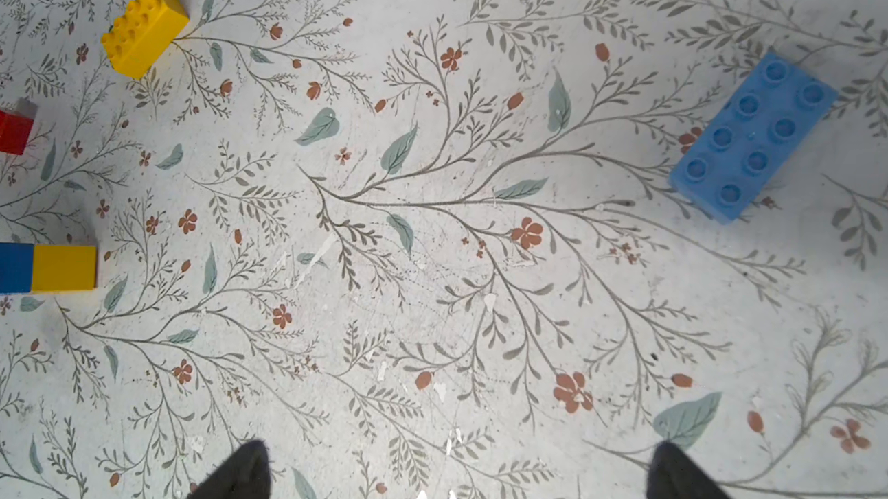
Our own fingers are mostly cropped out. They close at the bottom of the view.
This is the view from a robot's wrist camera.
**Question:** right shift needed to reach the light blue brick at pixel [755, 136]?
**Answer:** Yes.

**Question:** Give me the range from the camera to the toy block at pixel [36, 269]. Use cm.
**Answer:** 30.8 cm.

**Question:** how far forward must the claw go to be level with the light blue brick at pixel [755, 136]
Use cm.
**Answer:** 12.6 cm.

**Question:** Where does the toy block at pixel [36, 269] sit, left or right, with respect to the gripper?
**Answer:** Left.

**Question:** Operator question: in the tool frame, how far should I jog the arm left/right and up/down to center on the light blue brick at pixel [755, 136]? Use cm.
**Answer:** Right by 12.3 cm, up by 2.4 cm.

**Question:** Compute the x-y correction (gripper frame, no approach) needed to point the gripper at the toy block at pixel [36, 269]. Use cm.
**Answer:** Left by 28.6 cm, down by 8.6 cm.

